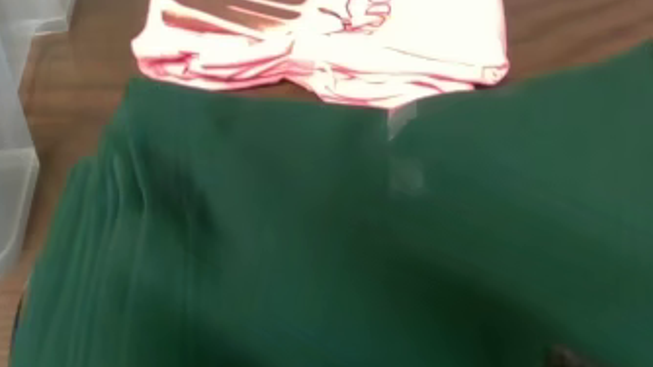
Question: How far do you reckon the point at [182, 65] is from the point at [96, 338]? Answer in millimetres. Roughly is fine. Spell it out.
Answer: one hundred fifty millimetres

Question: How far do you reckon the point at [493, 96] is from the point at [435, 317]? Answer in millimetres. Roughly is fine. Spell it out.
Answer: ninety-seven millimetres

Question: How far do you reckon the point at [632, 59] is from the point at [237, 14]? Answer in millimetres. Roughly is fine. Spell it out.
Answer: one hundred sixty-six millimetres

